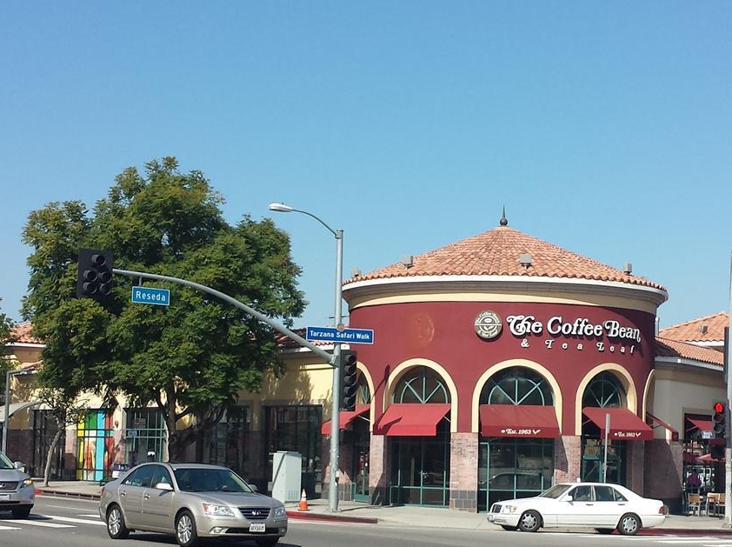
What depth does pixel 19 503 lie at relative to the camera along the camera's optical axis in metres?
30.3

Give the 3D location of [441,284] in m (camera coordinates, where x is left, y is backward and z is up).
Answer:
(-2.76, -44.08, -0.41)

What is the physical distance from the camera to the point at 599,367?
1720 inches

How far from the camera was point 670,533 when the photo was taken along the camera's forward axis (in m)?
36.6

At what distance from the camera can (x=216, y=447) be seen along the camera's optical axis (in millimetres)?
55457

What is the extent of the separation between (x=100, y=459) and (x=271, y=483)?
74.6 feet

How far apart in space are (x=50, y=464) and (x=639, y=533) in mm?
36958

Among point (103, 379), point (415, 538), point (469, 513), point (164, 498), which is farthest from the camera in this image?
point (103, 379)

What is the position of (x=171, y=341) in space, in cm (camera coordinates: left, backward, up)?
(727, -4632, -259)

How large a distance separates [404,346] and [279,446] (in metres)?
10.1

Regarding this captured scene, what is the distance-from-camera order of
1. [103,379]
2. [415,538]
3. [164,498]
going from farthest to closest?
[103,379] > [415,538] > [164,498]

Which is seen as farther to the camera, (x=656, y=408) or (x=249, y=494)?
(x=656, y=408)

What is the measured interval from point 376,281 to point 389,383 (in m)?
3.89

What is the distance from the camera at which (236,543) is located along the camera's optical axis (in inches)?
962

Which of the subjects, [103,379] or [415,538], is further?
[103,379]

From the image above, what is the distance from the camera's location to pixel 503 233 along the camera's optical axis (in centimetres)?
4965

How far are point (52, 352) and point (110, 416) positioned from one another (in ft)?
38.8

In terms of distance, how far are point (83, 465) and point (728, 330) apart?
36526mm

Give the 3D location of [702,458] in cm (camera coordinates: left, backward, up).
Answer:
(-1423, -4947, -784)

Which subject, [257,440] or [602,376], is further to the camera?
[257,440]

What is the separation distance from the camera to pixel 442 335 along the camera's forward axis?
43946 mm

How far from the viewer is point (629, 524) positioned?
34485 mm

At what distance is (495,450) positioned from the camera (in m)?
43.1
